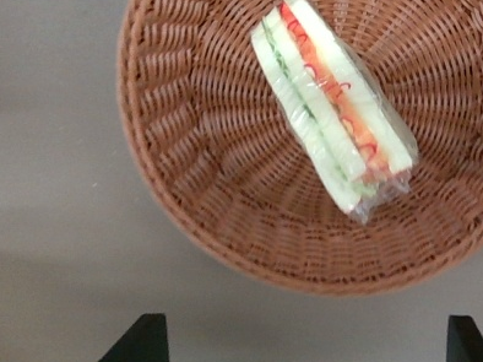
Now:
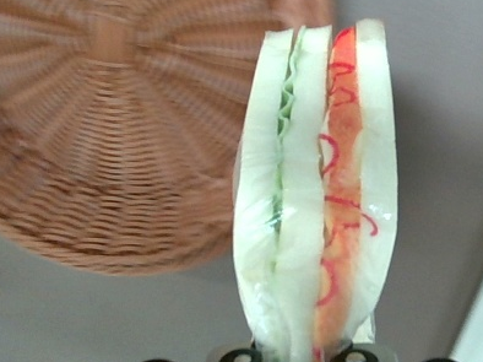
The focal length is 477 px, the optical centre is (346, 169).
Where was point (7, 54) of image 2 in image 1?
[242, 143]
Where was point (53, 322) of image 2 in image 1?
[320, 350]
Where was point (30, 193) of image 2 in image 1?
[298, 249]
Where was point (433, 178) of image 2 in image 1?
out of view
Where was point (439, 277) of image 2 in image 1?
out of view
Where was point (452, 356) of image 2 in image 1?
out of view
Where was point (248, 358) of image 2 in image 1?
on the gripper
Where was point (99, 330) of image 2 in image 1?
[363, 343]
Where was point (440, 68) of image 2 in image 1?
out of view
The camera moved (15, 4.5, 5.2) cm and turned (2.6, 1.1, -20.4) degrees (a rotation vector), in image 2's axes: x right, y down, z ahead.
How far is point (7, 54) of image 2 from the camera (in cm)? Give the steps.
Match in image 1: (242, 143)
Lens distortion: small
With the camera's turn undone = (242, 143) rotated by (-2.6, -1.1, 20.4) degrees = (245, 128)
Parallax in x = 245 - 7 = 238 px
Pixels from centre = 245 - 346 = -101 px
Depth = (focal length * move right - pixels from centre * move ahead) / parallax = (477 * 15 - (-101) * 5.2) / 238 = (7155 - (-525.2)) / 238 = 7680.2 / 238 = 32.3 cm
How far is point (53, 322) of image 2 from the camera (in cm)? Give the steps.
Match in image 1: (320, 350)
Lens distortion: small
With the camera's turn undone = (320, 350) rotated by (-2.6, -1.1, 20.4) degrees = (244, 353)
Parallax in x = 244 - 53 = 191 px
Pixels from centre = 244 - 346 = -102 px
Depth = (focal length * move right - pixels from centre * move ahead) / parallax = (477 * 15 - (-102) * 5.2) / 191 = (7155 - (-530.4)) / 191 = 7685.4 / 191 = 40.2 cm
